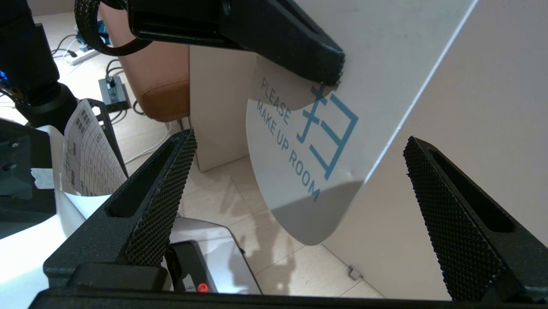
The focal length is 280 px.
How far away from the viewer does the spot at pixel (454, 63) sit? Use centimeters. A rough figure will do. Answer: 38 centimeters
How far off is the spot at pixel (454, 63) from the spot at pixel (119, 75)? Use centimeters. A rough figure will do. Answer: 151 centimeters
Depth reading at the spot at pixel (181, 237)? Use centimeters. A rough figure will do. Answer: 72 centimeters
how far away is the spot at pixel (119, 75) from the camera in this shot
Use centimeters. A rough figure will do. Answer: 142 centimeters
